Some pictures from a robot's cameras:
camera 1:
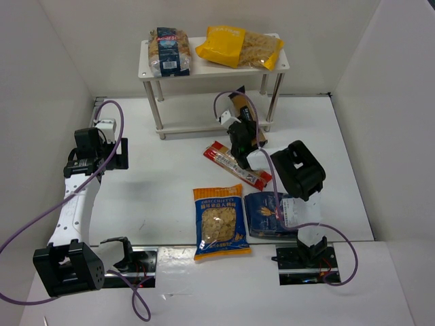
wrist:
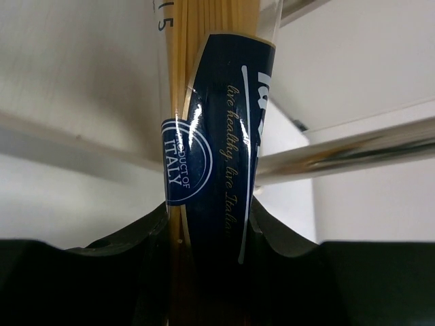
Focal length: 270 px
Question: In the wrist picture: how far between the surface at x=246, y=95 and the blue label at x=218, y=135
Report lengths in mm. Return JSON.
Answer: {"estimate_mm": 19}

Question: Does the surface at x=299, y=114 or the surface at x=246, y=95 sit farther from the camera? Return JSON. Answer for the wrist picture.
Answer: {"estimate": "surface at x=299, y=114"}

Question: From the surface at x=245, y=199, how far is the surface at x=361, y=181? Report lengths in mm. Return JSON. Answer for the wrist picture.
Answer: {"estimate_mm": 486}

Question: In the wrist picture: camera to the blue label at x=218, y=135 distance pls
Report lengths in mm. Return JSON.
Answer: {"estimate_mm": 96}

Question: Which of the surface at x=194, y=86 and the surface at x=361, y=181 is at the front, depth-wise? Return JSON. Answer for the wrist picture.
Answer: {"estimate": "surface at x=194, y=86"}

